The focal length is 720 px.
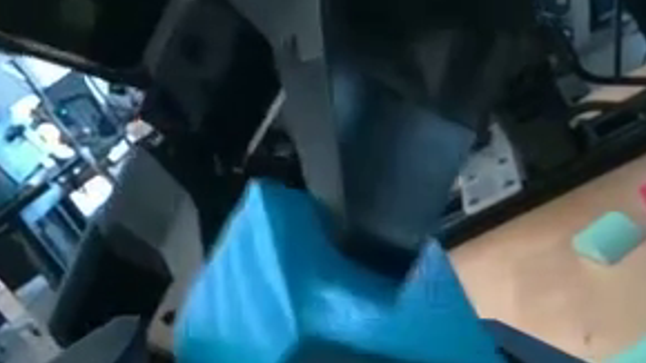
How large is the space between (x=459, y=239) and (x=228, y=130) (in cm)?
47.1

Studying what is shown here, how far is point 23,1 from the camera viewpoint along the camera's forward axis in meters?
0.167

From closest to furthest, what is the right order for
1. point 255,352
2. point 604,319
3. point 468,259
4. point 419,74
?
point 255,352
point 419,74
point 604,319
point 468,259

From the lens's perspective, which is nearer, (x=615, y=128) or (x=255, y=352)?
(x=255, y=352)

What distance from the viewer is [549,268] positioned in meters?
0.512

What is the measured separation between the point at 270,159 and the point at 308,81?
0.199ft

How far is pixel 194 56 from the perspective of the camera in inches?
6.89

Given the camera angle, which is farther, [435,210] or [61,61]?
[61,61]

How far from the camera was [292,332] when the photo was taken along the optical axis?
0.255ft

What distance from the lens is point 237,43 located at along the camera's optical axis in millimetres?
171

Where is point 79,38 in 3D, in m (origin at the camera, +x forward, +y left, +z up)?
(0.176, 0.061, 0.035)

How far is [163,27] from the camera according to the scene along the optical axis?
0.593 ft

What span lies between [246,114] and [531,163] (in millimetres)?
465

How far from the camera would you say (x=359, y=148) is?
0.103 metres

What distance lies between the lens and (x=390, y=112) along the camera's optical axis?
0.112 metres

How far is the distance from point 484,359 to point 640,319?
364 mm

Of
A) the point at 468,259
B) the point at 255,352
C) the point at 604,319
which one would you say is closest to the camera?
the point at 255,352

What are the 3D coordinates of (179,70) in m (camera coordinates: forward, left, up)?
(0.177, 0.036, 0.027)

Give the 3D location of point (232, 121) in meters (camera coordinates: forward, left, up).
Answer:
(0.175, 0.022, 0.014)

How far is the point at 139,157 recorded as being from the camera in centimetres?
16.1

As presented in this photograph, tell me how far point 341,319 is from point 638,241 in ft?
1.444

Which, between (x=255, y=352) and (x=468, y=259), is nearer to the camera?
(x=255, y=352)
